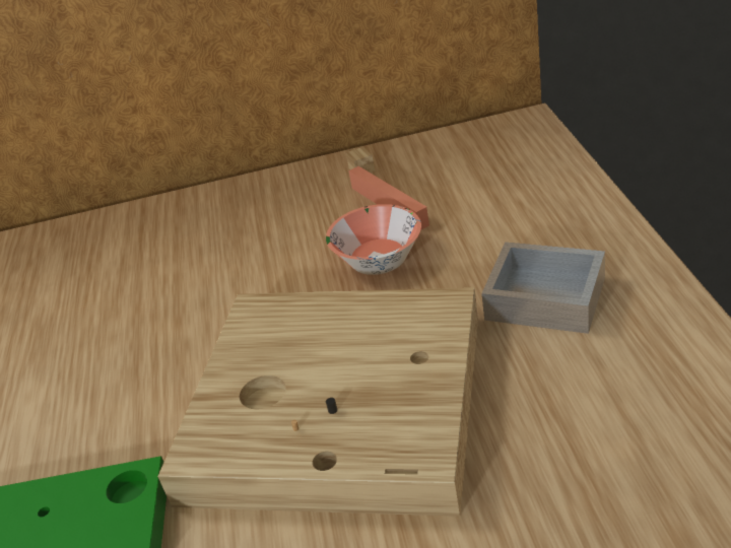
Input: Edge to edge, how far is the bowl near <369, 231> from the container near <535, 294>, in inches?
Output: 3.1 in
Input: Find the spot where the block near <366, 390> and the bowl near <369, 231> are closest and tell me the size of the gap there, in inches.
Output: 1.9 in
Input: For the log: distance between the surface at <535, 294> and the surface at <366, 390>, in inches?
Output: 6.4 in
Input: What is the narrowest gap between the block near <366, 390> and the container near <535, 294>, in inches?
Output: 0.2 in
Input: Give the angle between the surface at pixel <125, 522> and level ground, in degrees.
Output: 0°
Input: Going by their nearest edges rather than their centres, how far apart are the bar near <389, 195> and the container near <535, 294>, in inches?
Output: 4.2 in
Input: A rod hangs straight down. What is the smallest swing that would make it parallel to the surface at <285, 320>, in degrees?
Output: 90°
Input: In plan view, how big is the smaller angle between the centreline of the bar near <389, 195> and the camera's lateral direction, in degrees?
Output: 56°
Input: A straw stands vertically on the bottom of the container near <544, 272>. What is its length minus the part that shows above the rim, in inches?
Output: 0.8 in
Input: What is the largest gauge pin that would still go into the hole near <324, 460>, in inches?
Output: 0.7 in
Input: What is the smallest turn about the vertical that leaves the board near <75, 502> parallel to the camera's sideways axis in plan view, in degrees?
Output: 6°
